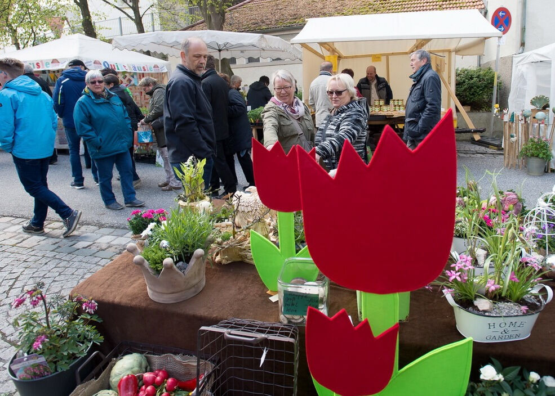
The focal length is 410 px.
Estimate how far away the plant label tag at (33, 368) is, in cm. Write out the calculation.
Edges: (11, 370), (47, 364)
Real size ≈ 16.5 cm
Apparent size = √((47 − 11)² + (370 − 364)²) = 36 px
Depth = focal length × real size / apparent size = 410 × 16.5 / 36 = 187.9 cm
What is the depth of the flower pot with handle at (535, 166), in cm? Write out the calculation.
Edges: (525, 163), (546, 163)
Real size ≈ 31.6 cm
Apparent size = 546 − 525 = 21 px
Depth = focal length × real size / apparent size = 410 × 31.6 / 21 = 617.0 cm
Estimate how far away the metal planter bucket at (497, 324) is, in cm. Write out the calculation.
Edges: (445, 299), (553, 292)
Real size ≈ 38.8 cm
Apparent size = √((553 − 445)² + (299 − 292)²) = 108 px
Depth = focal length × real size / apparent size = 410 × 38.8 / 108 = 147.3 cm
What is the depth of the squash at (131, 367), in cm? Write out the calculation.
Edges: (109, 383), (146, 358)
Real size ≈ 20.4 cm
Apparent size = √((146 − 109)² + (383 − 358)²) = 45 px
Depth = focal length × real size / apparent size = 410 × 20.4 / 45 = 185.9 cm
